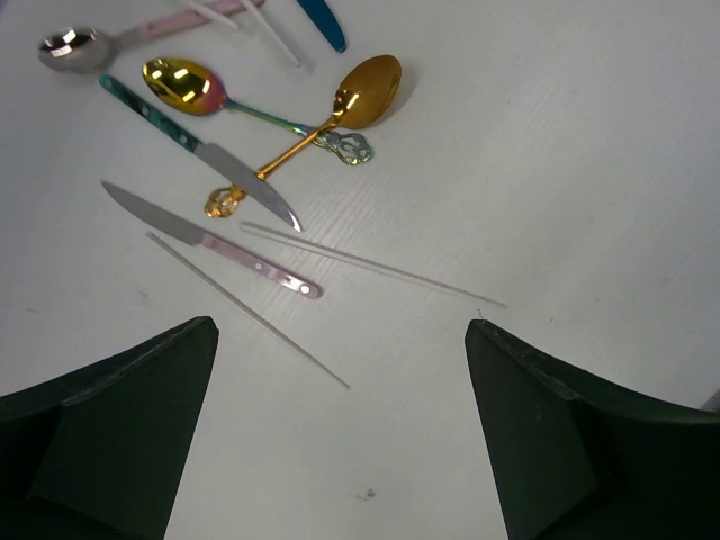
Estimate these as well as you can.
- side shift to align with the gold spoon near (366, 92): 1.2 centimeters to the right
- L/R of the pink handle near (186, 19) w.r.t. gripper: left
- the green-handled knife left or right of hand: left
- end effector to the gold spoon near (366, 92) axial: 23.8 centimeters
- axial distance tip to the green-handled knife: 24.3 centimeters
